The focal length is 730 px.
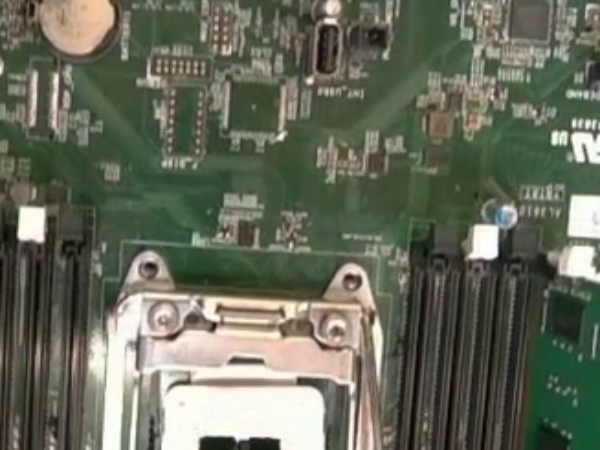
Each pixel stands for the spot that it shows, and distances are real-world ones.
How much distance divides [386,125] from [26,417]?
127 mm

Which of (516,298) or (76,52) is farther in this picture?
(516,298)

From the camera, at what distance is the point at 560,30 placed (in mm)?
208

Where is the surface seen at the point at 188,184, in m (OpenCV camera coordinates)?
(-0.031, -0.011, 0.196)

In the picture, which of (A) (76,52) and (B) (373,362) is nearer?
(A) (76,52)

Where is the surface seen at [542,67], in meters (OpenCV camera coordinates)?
(0.066, -0.044, 0.208)

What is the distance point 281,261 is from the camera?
0.20m

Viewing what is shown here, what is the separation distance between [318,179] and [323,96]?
0.89 inches

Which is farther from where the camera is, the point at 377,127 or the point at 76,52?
the point at 377,127

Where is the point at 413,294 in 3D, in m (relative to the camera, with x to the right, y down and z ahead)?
(0.030, 0.019, 0.204)

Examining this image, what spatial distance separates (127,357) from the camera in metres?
0.20

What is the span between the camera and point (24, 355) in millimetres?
193

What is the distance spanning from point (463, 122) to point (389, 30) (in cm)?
3.3

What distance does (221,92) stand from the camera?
195mm

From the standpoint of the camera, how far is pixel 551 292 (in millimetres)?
203

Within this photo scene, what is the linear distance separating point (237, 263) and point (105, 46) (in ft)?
0.23

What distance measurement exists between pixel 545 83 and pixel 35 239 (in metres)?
0.14

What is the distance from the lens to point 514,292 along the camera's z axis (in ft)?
0.68

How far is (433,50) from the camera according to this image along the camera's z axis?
0.20 meters

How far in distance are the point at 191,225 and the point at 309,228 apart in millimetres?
32

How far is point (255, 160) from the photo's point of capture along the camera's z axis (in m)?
0.20
